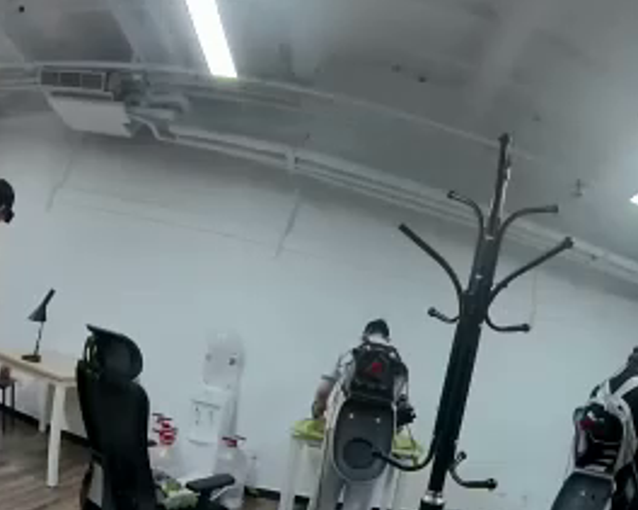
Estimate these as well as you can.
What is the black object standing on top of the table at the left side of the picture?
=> It is a black desk lamp.
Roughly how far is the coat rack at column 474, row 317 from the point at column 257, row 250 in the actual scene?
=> That's roughly 3.07 m.
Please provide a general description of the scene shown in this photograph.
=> The photograph shows a tilted view of an indoor room with white walls, exposed ceiling pipes and a wooden floor. Furniture and other equipment stand around the room, including a desk and a black chair. A person wearing equipment on the back faces the far wall, and other people are partly visible at the left and right edges.
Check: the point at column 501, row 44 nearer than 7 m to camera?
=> yes
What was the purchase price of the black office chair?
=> The purchase price of the chair cannot be determined from the photograph.
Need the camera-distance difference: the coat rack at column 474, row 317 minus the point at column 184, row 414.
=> About -2.49 m.
